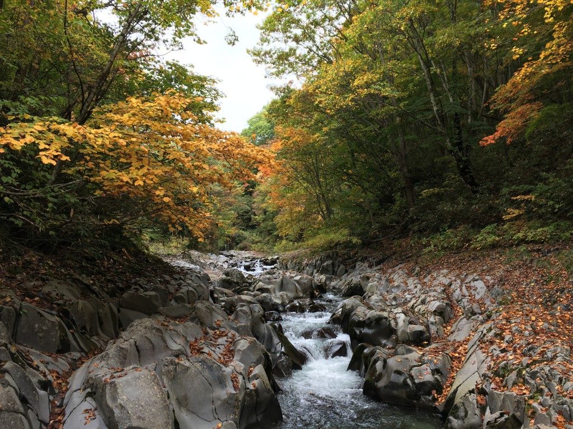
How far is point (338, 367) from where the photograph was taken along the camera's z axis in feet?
27.9

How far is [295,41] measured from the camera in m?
17.0

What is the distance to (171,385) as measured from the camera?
537 cm

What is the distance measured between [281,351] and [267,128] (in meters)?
43.7

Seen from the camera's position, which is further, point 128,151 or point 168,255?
point 168,255

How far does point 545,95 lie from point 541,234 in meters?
7.43

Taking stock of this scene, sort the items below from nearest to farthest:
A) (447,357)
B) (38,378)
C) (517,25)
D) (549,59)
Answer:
(38,378)
(447,357)
(549,59)
(517,25)

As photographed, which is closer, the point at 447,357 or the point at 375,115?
the point at 447,357

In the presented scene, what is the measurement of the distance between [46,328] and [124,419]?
226 centimetres

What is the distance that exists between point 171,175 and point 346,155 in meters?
15.0

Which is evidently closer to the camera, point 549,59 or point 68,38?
point 68,38

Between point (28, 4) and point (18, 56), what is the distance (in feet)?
3.09

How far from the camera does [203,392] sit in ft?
18.2

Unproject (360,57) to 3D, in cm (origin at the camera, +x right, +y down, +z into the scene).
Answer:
(303, -646, 1351)

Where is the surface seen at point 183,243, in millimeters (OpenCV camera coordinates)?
(-6881, 1969, 21984)

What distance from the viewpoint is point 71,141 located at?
5695 millimetres

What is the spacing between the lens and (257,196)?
121 feet

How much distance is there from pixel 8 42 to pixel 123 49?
2.08m

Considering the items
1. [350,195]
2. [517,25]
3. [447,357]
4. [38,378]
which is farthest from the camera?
[350,195]

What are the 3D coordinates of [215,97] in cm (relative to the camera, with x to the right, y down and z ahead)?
(-206, -338, 947)

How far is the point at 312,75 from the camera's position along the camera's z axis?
49.4 feet

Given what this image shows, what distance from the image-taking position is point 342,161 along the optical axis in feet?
64.0

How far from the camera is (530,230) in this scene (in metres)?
10.1
